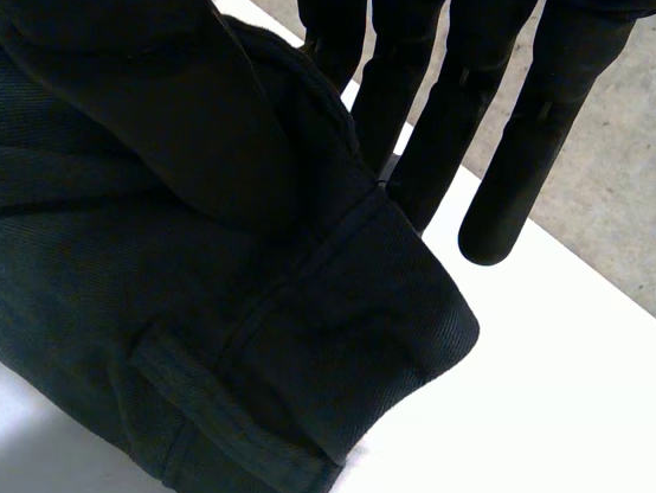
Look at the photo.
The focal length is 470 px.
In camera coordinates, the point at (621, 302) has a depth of 52.4 centimetres.
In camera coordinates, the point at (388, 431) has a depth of 19.3 centimetres.
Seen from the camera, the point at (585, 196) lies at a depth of 56.1 centimetres.
